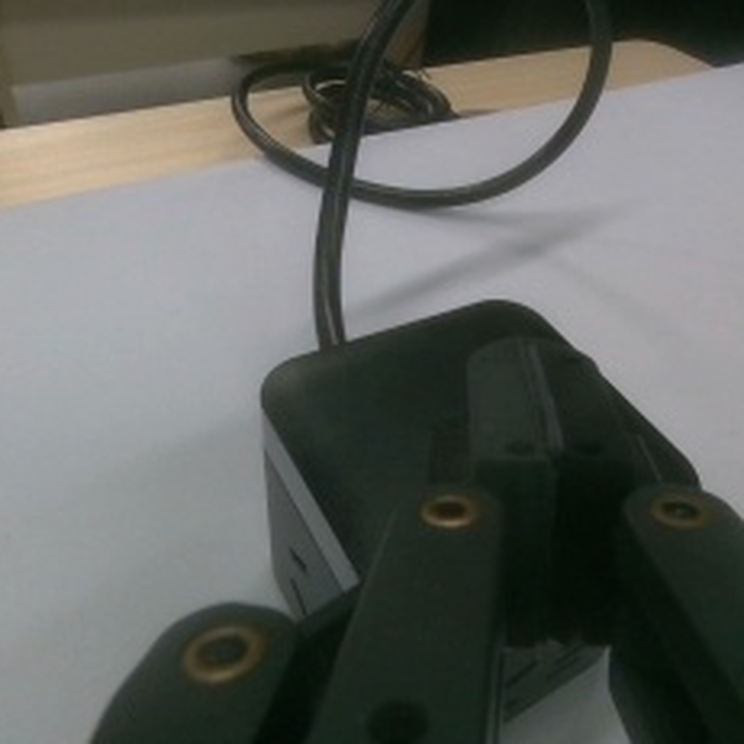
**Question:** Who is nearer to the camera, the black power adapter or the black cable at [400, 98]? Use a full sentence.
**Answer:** Between the black power adapter and the black cable at [400, 98], the one closer to the camera is the black power adapter.

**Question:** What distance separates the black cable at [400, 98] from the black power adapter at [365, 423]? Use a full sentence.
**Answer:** The vector from the black cable at [400, 98] to the black power adapter at [365, 423] has a length of 29.3 cm.

